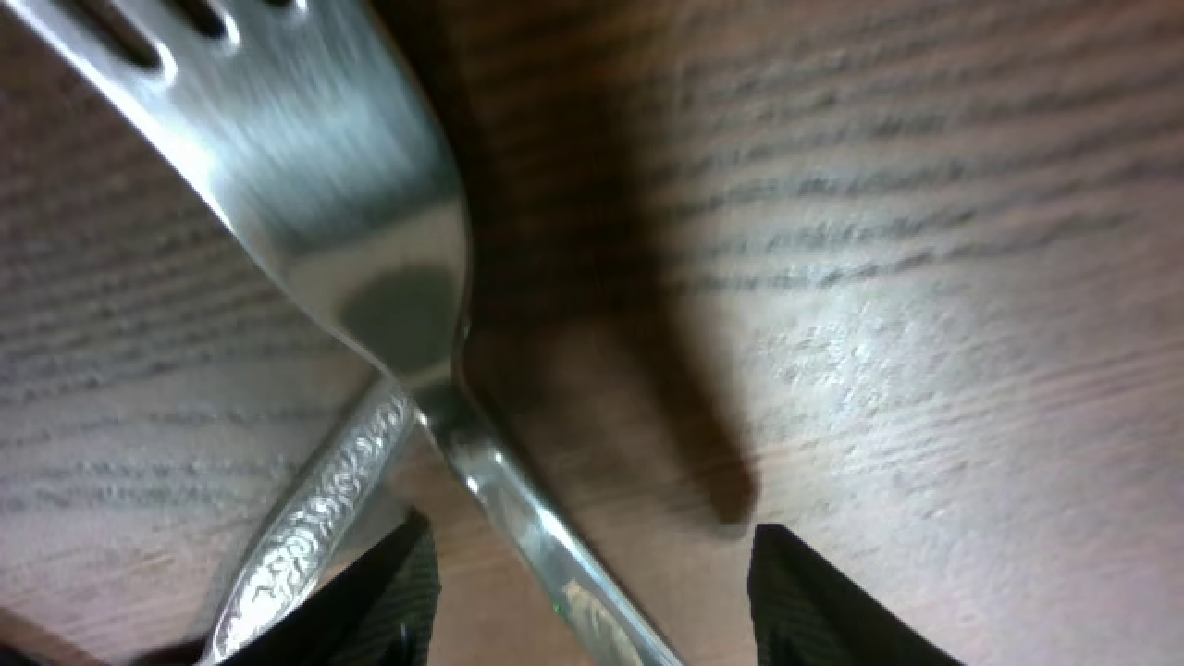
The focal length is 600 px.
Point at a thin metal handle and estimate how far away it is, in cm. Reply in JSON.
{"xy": [289, 557], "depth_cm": 9.4}
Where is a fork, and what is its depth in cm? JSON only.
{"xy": [278, 104], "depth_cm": 5.6}
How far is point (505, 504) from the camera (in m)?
0.090
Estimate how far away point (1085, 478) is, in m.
0.100
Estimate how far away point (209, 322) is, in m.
0.074
